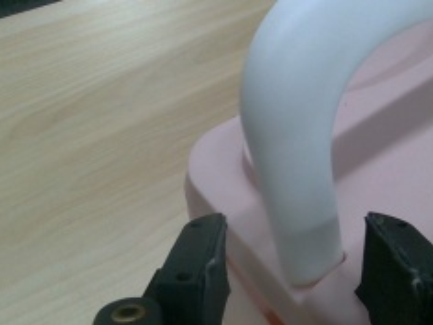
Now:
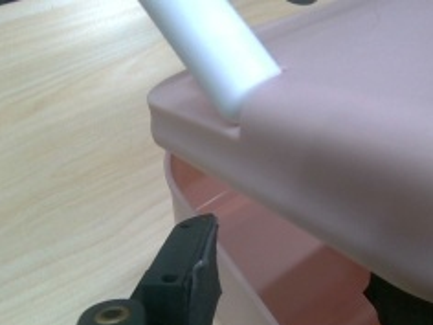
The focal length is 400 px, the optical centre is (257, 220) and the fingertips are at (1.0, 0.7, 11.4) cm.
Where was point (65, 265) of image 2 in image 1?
[85, 278]
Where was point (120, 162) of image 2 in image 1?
[137, 175]
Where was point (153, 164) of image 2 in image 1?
[169, 177]
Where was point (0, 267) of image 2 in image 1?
[23, 280]
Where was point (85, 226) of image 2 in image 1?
[104, 240]
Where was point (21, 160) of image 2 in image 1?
[41, 172]
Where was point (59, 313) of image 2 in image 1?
out of view
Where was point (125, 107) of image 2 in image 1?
[142, 118]
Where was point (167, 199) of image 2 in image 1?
[183, 211]
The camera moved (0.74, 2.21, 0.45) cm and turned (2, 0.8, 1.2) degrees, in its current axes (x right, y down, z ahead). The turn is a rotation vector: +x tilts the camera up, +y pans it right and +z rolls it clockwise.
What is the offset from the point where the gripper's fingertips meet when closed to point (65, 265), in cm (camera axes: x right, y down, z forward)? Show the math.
In image 1: (85, 278)
Lens distortion: small
Without the rotation = (85, 278) rotated by (-2, -0.8, -1.2) degrees = (79, 296)
Disparity in y = 296 - 265 = 31 px
Pixels from centre = 296 - 220 = 76 px
Depth = (focal length * move down - pixels from centre * move ahead) / disparity = (400 * 2.21 - 76 * 0.45) / 31 = (884 - 34.2) / 31 = 849.8 / 31 = 27.4 cm
Right of the camera = (x - centre x) * depth / focal length = (65 - 257) * 27.4 / 400 = -13.2 cm
Down from the camera = (y - centre y) * depth / focal length = (265 - 220) * 27.4 / 400 = 3.1 cm
Offset = (right, down, depth) - fingertips = (-13.2, 3.1, 27.4) - (1.0, 0.7, 11.4) = (-14.2, 2.4, 16.0) cm
If I closed now, would that point be between the fingertips? no
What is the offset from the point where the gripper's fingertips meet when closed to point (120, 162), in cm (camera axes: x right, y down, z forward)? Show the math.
In image 1: (137, 175)
Lens distortion: small
Without the rotation = (137, 175) rotated by (-2, -0.8, -1.2) degrees = (131, 192)
Disparity in y = 192 - 162 = 30 px
Pixels from centre = 192 - 220 = -28 px
Depth = (focal length * move down - pixels from centre * move ahead) / disparity = (400 * 2.21 - (-28) * 0.45) / 30 = (884 - (-12.6)) / 30 = 896.6 / 30 = 29.9 cm
Right of the camera = (x - centre x) * depth / focal length = (120 - 257) * 29.9 / 400 = -10.2 cm
Down from the camera = (y - centre y) * depth / focal length = (162 - 220) * 29.9 / 400 = -4.3 cm
Offset = (right, down, depth) - fingertips = (-10.2, -4.3, 29.9) - (1.0, 0.7, 11.4) = (-11.2, -5.0, 18.5) cm
If I closed now, would that point be between the fingertips? no
